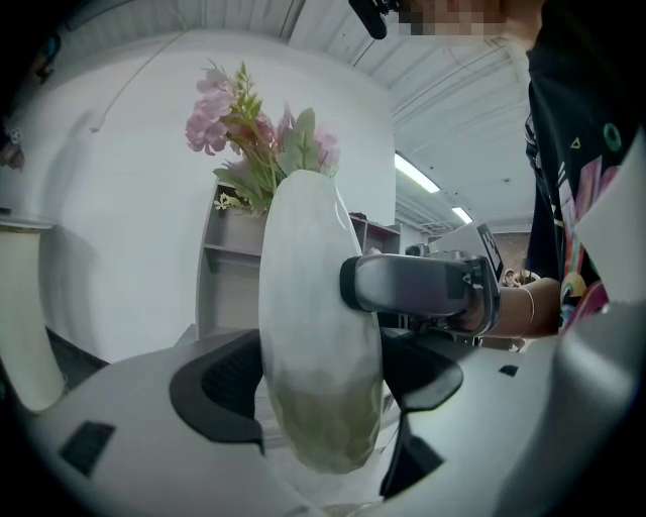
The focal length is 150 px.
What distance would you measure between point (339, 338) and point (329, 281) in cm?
3.5

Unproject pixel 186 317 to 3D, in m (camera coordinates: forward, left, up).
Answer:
(0.314, 0.370, -0.162)

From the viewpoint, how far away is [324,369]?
0.077m

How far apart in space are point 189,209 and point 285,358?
18.01 inches

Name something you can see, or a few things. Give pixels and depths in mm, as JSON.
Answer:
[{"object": "vase", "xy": [317, 333], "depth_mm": 82}]

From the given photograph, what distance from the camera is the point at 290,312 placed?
8.6cm

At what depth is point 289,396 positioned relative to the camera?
0.252 ft

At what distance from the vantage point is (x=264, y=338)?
0.088m

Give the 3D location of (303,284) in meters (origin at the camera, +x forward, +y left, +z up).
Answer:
(0.089, 0.012, -0.016)

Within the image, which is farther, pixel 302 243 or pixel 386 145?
pixel 386 145

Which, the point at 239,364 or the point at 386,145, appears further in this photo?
the point at 386,145

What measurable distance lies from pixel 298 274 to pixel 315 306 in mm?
22

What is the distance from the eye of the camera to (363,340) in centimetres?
8.5

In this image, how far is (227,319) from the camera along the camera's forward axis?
381mm

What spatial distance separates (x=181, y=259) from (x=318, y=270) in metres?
0.433

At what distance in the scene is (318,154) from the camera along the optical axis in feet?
0.390

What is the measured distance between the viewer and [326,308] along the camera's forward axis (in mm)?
85

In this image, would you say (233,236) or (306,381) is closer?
(306,381)
